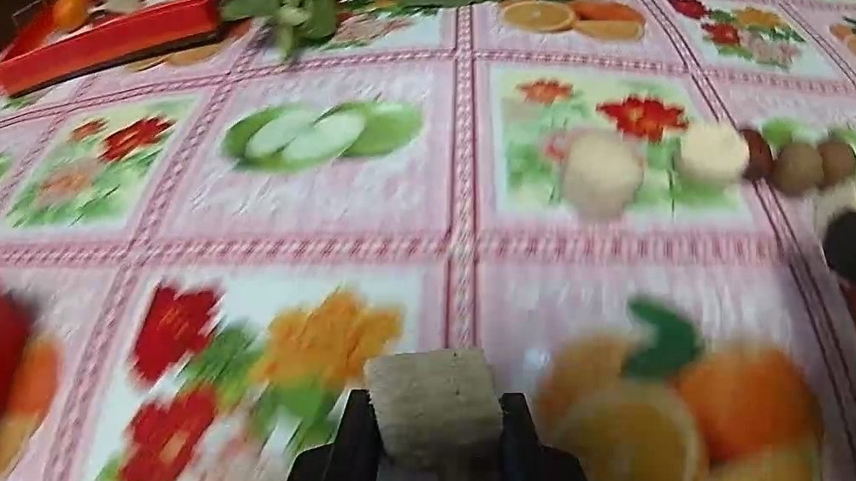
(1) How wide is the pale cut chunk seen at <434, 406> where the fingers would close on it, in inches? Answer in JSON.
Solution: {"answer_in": 1.0}
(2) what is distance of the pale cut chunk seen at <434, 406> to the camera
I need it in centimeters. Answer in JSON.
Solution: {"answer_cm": 10.6}
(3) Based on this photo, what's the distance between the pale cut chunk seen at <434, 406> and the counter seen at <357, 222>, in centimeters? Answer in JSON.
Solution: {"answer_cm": 8.7}
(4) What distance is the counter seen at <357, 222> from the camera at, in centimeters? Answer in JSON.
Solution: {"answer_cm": 17.6}
